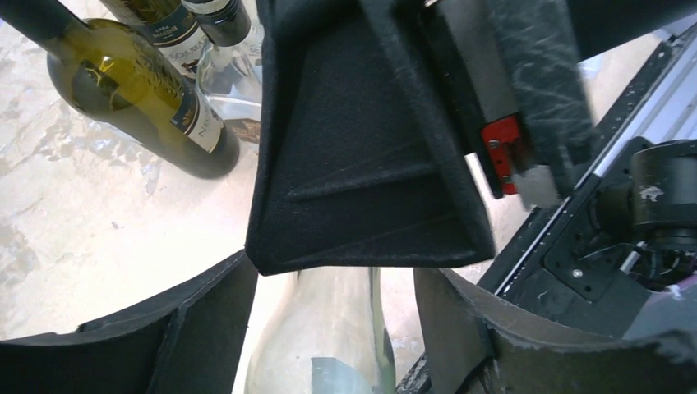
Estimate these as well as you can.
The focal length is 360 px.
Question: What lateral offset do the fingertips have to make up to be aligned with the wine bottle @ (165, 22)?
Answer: Left by 16.0 centimeters

